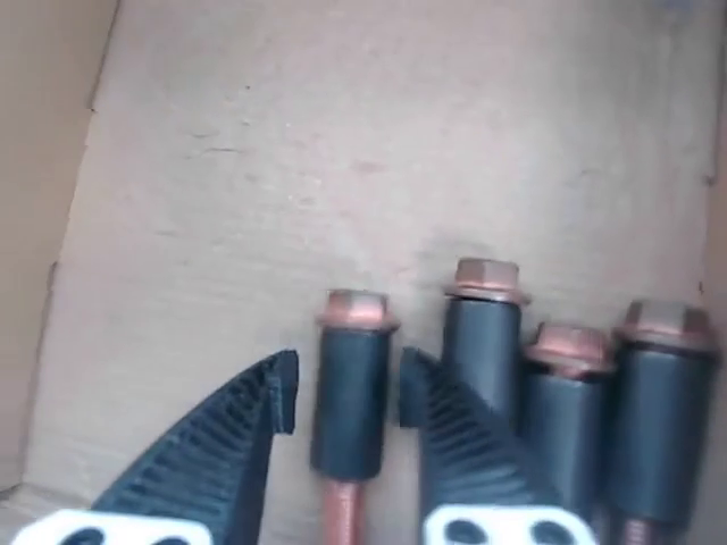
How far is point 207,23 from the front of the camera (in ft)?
0.571

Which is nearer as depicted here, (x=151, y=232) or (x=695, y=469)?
(x=695, y=469)

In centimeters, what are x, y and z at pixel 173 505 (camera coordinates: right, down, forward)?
(-3.1, 3.6, 8.0)

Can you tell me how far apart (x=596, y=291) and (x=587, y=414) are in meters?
0.035

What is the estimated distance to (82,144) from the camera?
0.177 metres

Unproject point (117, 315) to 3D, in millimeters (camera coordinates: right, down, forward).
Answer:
(-83, 14, 168)

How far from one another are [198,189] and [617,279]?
130 millimetres

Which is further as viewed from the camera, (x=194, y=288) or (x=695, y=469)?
(x=194, y=288)

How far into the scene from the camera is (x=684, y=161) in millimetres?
139

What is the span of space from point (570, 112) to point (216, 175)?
110mm

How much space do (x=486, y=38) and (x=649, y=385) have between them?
10.6 cm

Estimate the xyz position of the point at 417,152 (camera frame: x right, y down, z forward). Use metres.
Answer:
(0.013, -0.036, 0.154)

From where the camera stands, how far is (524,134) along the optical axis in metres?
0.148

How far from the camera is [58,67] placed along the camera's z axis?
0.164 meters

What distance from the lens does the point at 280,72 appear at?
166mm

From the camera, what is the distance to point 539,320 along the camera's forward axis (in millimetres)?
142

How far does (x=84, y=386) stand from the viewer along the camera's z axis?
0.167 meters

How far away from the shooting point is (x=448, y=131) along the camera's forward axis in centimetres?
15.3

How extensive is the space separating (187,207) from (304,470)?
9.1 cm

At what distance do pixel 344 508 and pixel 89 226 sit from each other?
0.406ft

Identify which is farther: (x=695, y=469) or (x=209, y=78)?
(x=209, y=78)
